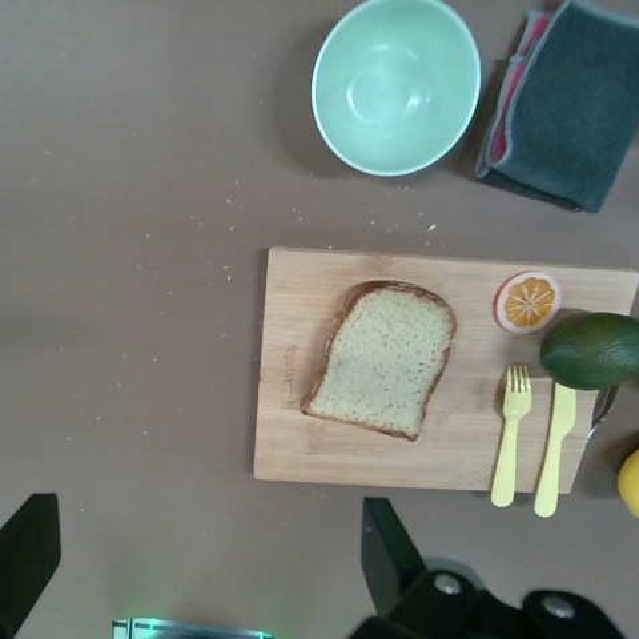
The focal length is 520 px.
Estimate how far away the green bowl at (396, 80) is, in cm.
36.7
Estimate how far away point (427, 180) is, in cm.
43.7
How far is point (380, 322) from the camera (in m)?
0.451
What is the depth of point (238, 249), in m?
0.460
